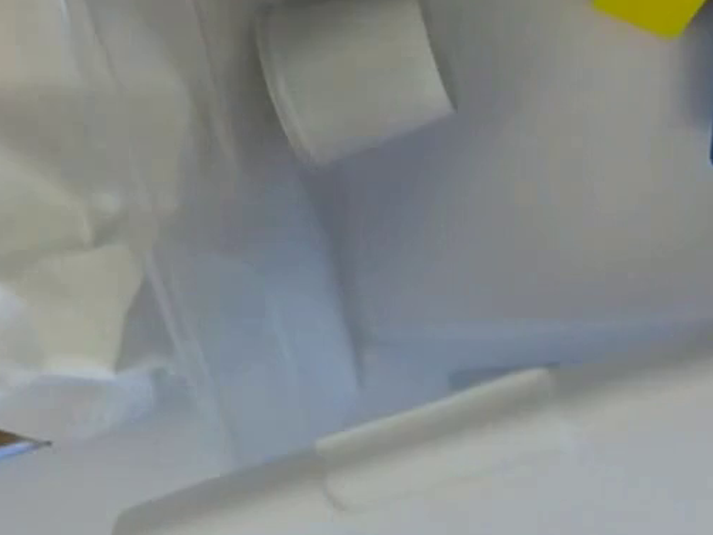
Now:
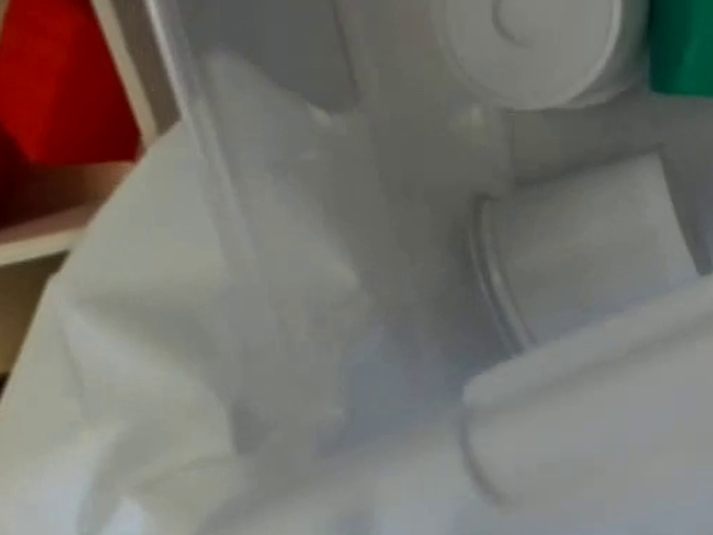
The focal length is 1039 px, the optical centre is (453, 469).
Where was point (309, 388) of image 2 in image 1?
[144, 191]
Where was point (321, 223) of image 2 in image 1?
[144, 48]
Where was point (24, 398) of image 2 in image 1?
out of view
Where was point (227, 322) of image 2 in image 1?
[67, 133]
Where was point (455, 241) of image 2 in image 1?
[244, 45]
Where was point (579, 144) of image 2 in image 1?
out of view
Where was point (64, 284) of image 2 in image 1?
out of view
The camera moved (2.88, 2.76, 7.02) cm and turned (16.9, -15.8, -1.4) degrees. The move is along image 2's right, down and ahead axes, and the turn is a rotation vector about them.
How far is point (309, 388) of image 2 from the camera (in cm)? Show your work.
Match in image 1: (144, 191)
Lens distortion: small
With the camera's turn undone = (144, 191) rotated by (-16.9, 15.8, 1.4) degrees = (449, 507)
Shift in x = 449 - 309 = 140 px
Pixels from centre = 449 - 453 = -4 px
Depth = (focal length * move right - pixels from centre * move ahead) / shift = (1039 * 2.88 - (-4) * 7.02) / 140 = (2992.32 - (-28.08)) / 140 = 3020.4 / 140 = 21.6 cm
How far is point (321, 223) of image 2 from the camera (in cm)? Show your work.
Match in image 1: (144, 48)
Lens distortion: small
With the camera's turn undone = (144, 48) rotated by (-16.9, 15.8, 1.4) degrees = (457, 383)
Shift in y = 383 - 223 = 160 px
Pixels from centre = 383 - 469 = -86 px
Depth = (focal length * move down - pixels from centre * move ahead) / shift = (1039 * 2.76 - (-86) * 7.02) / 160 = (2867.64 - (-603.72)) / 160 = 3471.36 / 160 = 21.7 cm
